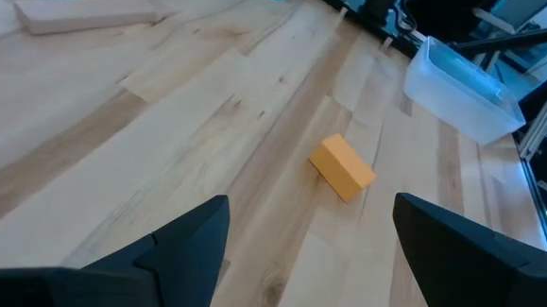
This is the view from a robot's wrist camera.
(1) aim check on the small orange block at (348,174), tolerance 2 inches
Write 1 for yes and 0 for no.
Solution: 0
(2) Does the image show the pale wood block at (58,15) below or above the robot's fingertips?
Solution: above
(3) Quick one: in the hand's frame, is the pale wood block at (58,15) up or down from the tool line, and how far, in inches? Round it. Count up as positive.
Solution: 3
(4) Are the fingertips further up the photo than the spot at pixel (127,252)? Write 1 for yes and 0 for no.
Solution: 1
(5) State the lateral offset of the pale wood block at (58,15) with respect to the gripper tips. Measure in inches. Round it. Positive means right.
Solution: -9
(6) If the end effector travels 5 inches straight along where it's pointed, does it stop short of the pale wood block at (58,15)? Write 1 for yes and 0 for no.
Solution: 1
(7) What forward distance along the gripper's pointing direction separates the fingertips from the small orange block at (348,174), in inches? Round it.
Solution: 7
